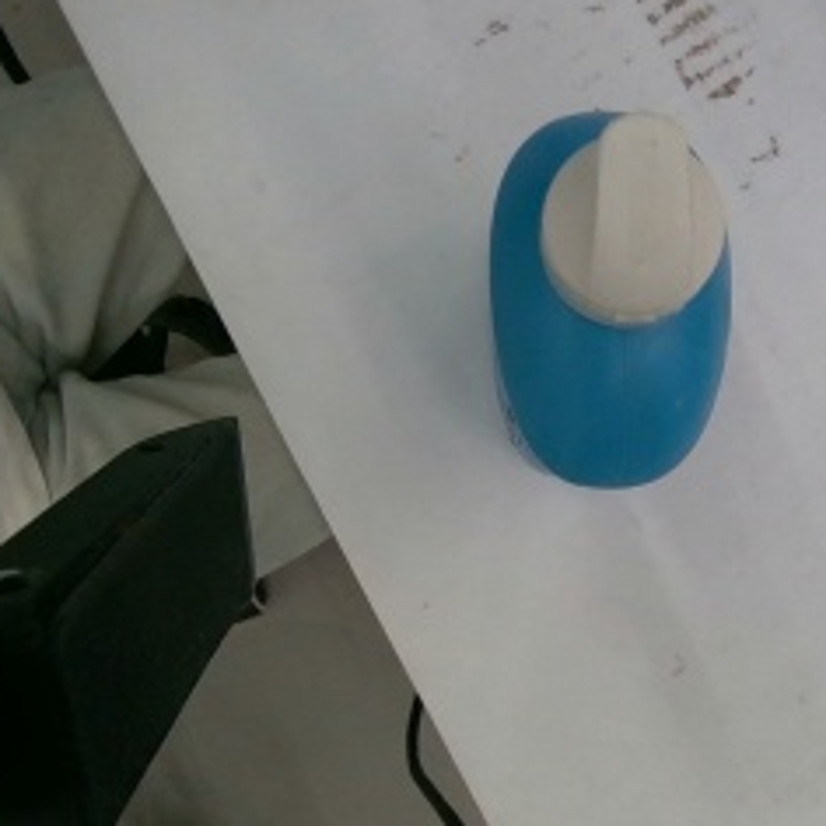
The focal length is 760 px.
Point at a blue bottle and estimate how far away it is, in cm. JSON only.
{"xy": [610, 285], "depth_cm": 13.1}
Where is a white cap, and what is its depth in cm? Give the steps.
Pixel: (631, 211)
Edges: (565, 295), (698, 162)
Size in the image = sqrt((698 - 565)**2 + (295 - 162)**2) = 188 px
Physical size ~ 3.2 cm
Depth = focal length * physical size / size in the image = 760 * 3.2 / 188 = 12.9 cm
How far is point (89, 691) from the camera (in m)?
0.06
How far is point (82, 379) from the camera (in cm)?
46.3
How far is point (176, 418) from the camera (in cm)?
45.0
